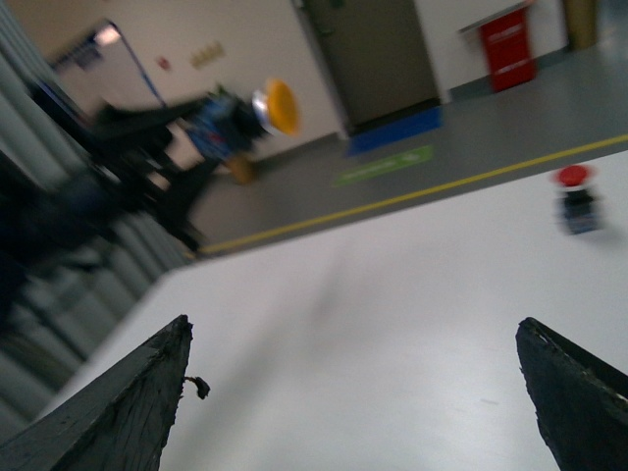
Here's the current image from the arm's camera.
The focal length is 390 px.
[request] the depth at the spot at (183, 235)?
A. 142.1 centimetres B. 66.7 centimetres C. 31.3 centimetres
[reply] C
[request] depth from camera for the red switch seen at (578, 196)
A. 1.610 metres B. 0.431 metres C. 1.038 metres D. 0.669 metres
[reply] B
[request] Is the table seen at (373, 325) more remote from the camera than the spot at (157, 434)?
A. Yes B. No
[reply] A
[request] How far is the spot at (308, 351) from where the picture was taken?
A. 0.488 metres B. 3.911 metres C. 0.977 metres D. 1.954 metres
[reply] A
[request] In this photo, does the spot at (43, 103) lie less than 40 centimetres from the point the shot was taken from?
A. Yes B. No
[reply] A
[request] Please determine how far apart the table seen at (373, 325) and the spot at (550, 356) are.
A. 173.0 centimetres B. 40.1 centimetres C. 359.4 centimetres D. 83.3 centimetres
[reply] B
